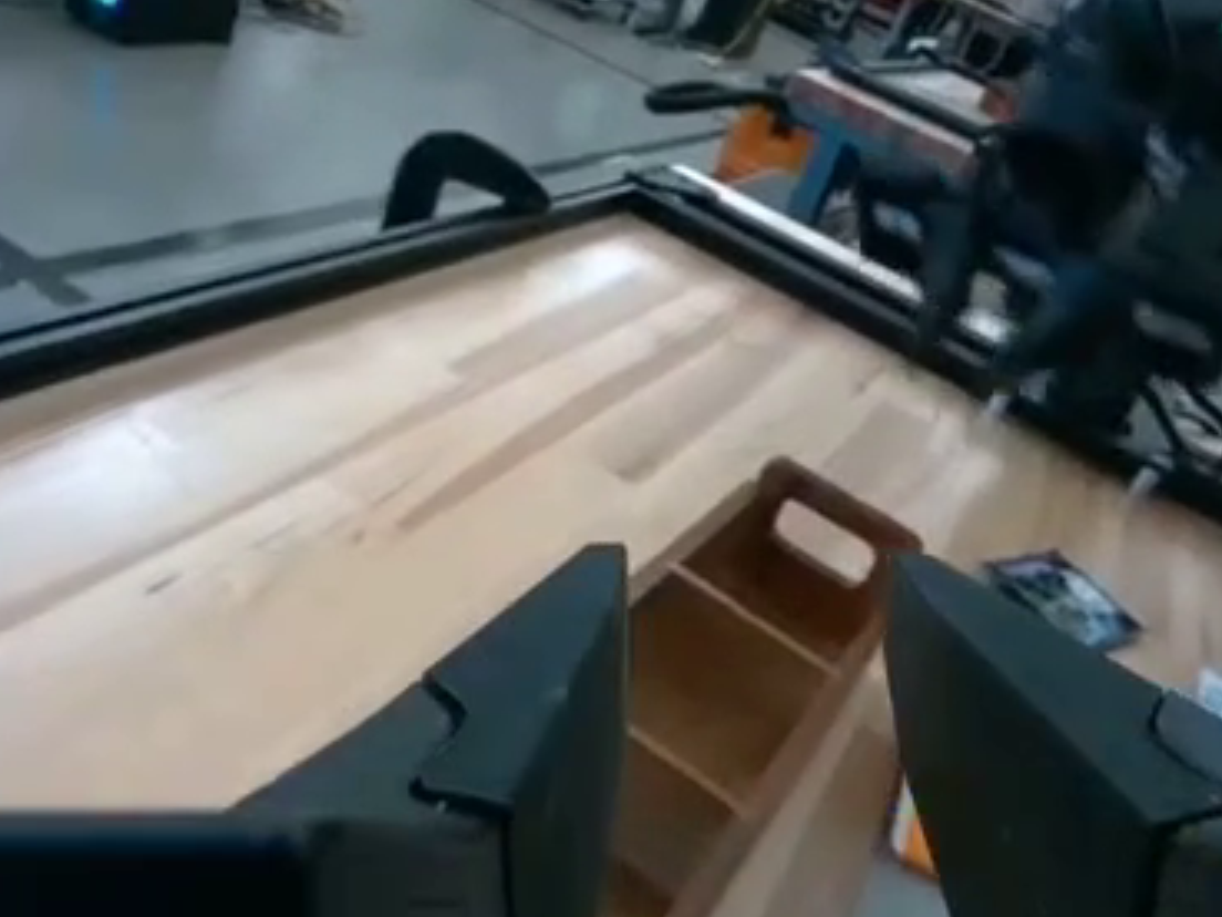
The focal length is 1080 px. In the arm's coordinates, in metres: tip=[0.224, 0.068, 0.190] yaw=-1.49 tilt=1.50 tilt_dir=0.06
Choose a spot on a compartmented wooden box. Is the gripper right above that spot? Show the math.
Compartmented wooden box: at (708, 686)
Spot straight below the gripper: below the picture
Gap right in the picture: about 0.058 m
Gap up in the picture: about 0.206 m
Picture right, in the arm's axes = (cos(yaw), sin(yaw)) = (cos(-1.49), sin(-1.49)) = (0.081, -0.997)
Picture up, in the arm's axes = (-sin(yaw), cos(yaw)) = (0.997, 0.081)
Move = gap right * picture right + gap up * picture up = 0.058 * (0.081, -0.997) + 0.206 * (0.997, 0.081) = (0.210, -0.041) m
Target = tip + move = (0.224, 0.068) + (0.210, -0.041) = (0.434, 0.027) m
Distance to move = sqrt(0.210^2 + (-0.041)^2) = 0.214 m
Lined up (within 0.02 m)? 0.214 >= 0.02, so no
